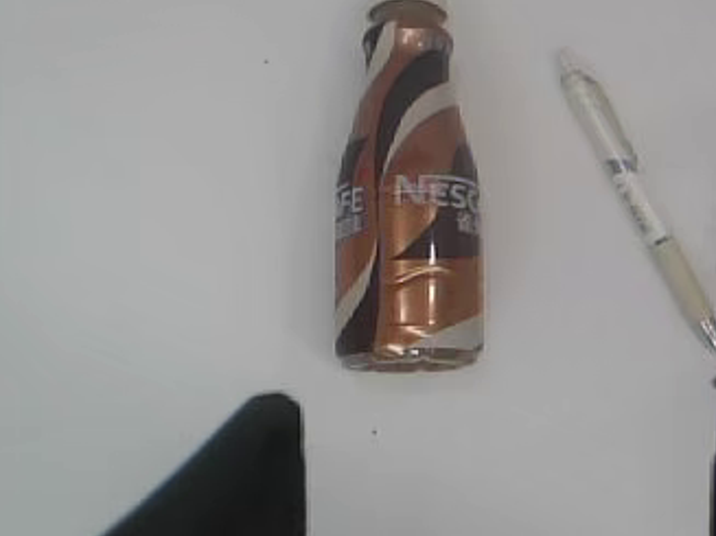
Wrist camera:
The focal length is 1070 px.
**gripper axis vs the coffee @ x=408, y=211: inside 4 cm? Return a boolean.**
false

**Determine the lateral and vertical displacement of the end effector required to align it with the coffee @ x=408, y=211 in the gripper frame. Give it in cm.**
3.6 cm to the left and 8.0 cm down

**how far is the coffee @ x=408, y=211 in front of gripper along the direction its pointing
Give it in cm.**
roughly 26.9 cm

